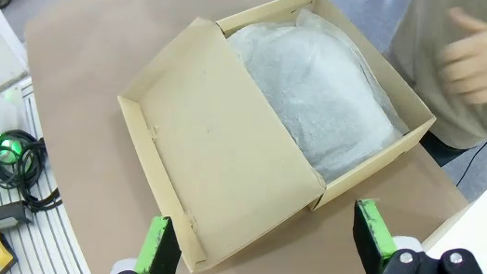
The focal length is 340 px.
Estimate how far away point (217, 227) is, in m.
0.481
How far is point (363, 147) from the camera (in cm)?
48.0
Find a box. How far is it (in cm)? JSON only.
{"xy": [227, 171], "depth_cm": 47.9}
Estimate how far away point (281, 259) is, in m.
0.468
